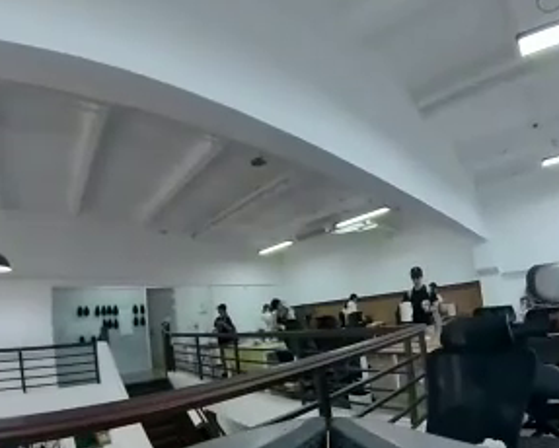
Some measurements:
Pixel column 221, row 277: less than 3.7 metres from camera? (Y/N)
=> N
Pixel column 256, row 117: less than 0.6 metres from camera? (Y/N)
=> N
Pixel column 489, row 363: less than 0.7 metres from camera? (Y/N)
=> N
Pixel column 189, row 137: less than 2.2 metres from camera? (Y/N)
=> N
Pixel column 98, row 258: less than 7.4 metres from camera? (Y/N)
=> Y
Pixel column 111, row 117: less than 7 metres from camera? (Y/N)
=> Y
